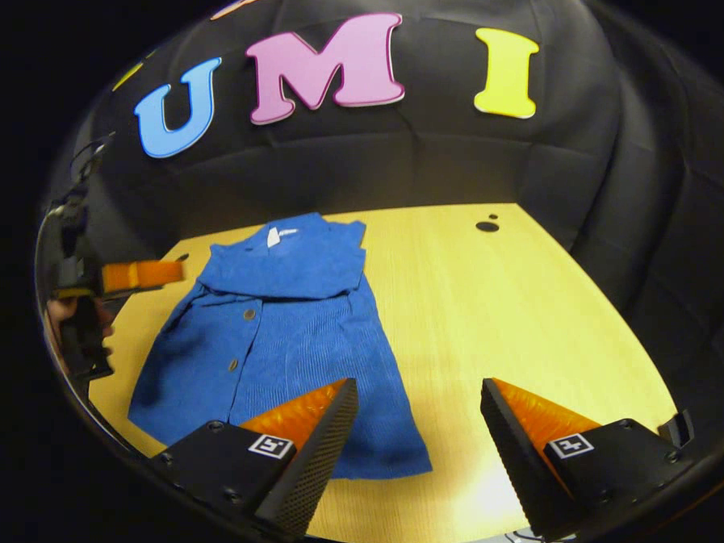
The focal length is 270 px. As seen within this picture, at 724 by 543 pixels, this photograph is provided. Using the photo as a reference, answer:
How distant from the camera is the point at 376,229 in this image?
1.980 ft

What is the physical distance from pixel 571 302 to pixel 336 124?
639 millimetres

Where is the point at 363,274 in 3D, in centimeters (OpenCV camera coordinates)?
(0.2, 0.6, 44.5)

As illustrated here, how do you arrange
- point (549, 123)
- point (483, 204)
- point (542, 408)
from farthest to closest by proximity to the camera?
point (483, 204) → point (549, 123) → point (542, 408)

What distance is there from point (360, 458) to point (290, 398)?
11.3 centimetres

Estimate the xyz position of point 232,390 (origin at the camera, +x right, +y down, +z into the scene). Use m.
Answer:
(-0.178, 0.169, 0.274)

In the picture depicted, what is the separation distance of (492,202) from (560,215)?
0.268 metres

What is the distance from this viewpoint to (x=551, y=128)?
0.445 meters

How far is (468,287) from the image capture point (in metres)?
0.390

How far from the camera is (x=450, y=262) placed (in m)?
0.454

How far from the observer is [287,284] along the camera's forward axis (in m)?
0.428

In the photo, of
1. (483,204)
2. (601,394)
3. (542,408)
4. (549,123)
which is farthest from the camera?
(483,204)

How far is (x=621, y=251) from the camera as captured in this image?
1.623 feet

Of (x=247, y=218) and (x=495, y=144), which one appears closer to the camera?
(x=495, y=144)

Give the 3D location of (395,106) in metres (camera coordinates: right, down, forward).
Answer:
(0.053, -0.428, 0.478)

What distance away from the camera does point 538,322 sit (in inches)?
11.72

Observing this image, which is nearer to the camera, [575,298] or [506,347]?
[506,347]

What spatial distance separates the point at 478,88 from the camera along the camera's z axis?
41.1cm

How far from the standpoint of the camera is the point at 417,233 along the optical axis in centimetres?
56.1

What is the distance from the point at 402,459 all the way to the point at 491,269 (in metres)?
0.373

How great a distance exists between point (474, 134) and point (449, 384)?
2.027 feet

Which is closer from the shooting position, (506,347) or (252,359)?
(506,347)

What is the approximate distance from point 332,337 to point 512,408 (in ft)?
0.885
